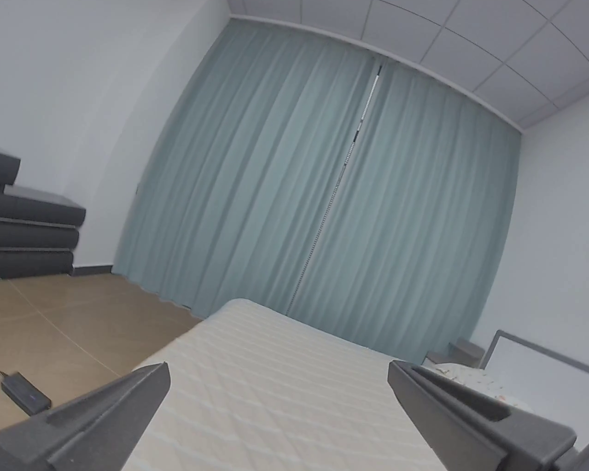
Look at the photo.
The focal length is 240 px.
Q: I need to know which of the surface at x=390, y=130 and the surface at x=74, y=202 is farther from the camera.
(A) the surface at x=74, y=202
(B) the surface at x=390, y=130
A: (B)
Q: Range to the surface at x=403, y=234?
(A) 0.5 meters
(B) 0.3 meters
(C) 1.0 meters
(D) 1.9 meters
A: (D)
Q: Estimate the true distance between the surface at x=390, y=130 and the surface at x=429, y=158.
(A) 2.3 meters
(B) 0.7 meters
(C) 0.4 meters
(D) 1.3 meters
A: (C)
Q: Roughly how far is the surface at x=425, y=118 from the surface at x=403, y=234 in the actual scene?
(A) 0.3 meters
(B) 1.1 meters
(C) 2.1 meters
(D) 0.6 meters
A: (B)
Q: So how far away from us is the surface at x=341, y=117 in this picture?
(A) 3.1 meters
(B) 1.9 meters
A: (B)
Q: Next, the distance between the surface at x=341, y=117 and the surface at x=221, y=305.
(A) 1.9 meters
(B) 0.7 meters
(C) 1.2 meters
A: (A)
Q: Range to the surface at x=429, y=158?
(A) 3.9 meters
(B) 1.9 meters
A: (B)
